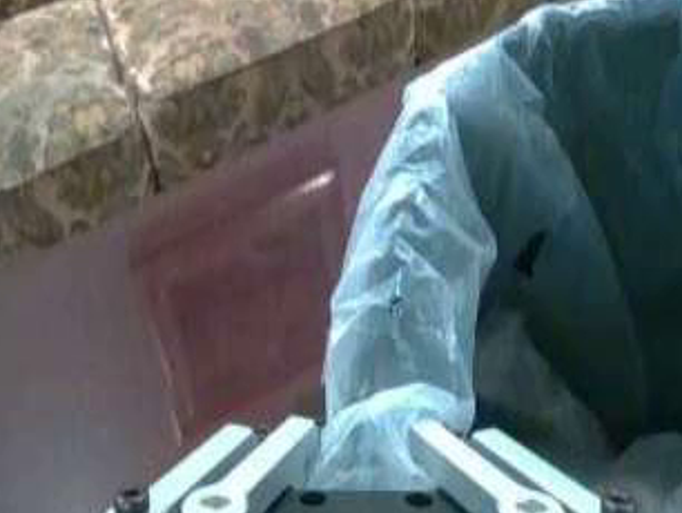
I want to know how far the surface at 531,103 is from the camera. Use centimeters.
about 33.1 cm
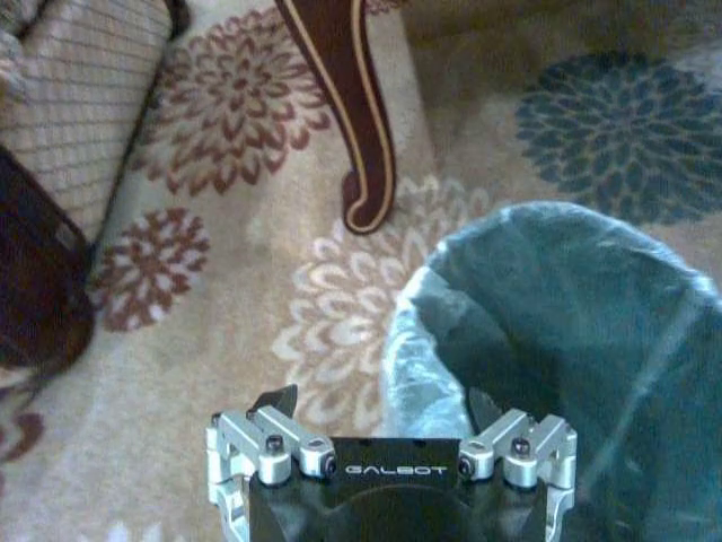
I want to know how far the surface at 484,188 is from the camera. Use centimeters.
about 69.7 cm
